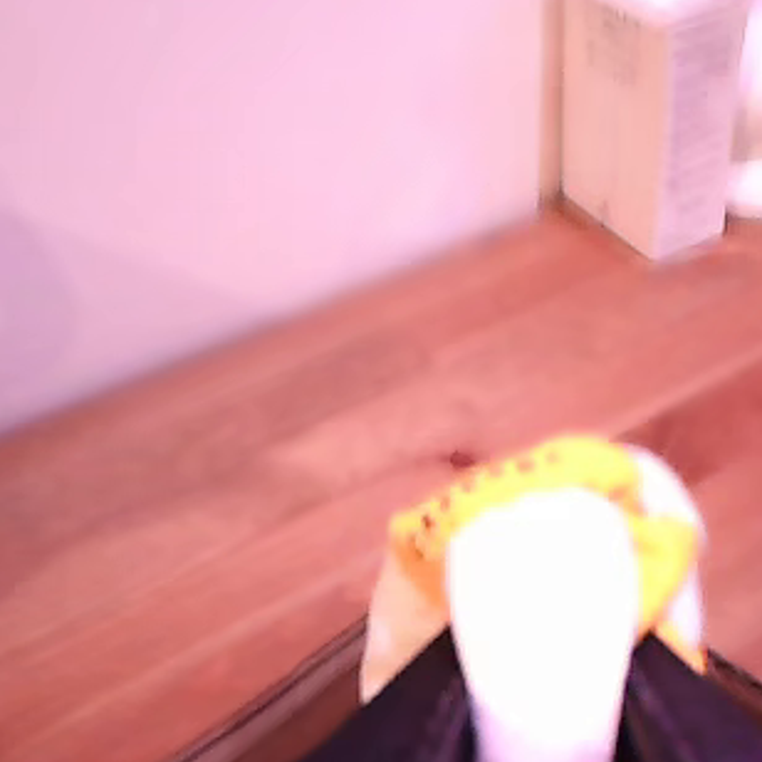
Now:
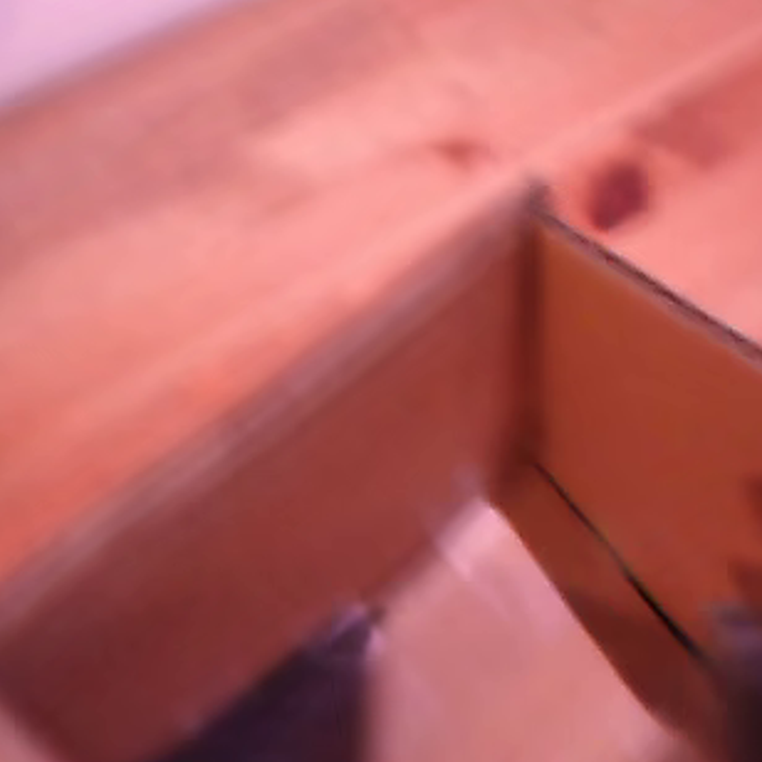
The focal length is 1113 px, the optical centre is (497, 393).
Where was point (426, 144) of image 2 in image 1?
[434, 455]
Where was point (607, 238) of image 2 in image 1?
hidden
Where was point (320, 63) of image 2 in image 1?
[342, 381]
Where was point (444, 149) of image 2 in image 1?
[450, 460]
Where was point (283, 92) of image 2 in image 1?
[306, 407]
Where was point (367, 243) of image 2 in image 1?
[375, 546]
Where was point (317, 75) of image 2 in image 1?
[339, 392]
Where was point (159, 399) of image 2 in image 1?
[167, 694]
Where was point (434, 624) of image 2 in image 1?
out of view
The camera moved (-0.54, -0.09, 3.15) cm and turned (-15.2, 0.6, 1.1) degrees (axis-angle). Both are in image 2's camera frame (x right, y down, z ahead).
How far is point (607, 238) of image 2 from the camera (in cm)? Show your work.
Match in image 1: hidden, so can't triangulate
Depth ≈ 45.0 cm
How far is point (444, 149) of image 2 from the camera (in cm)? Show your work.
Match in image 1: (450, 460)
Lens distortion: small
Corrected for the turn = (450, 460) rotated by (15.2, -0.6, -1.1) degrees = (436, 162)
Shift in y = 162 - 149 = 13 px
Pixels from centre = 162 - 393 = -231 px
Depth = (focal length * move down - pixels from centre * move ahead) / shift = (1113 * (-0.09) - (-231) * 3.15) / 13 = (-100.17 - (-727.65)) / 13 = 627.48 / 13 = 48.3 cm
